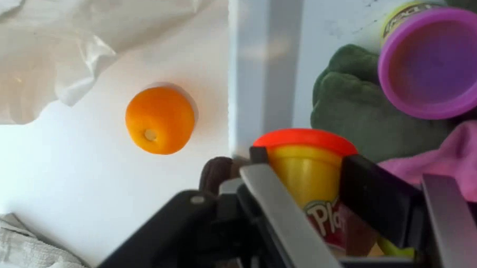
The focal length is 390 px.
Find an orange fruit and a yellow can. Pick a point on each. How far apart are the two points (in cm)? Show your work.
Orange fruit: at (161, 121), depth ≈ 40.9 cm
Yellow can: at (311, 185), depth ≈ 14.7 cm
Gap across the image ≈ 11.2 cm
Depth gap = 40.9 - 14.7 = 26.2 cm
Distance = sqrt(gap across the image^2 + depth gap^2) = sqrt(11.2^2 + 26.2^2) = 28.5 cm
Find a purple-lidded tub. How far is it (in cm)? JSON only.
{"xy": [441, 63], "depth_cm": 17.7}
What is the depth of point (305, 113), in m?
0.258
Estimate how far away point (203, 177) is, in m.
0.262
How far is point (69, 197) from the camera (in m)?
0.563
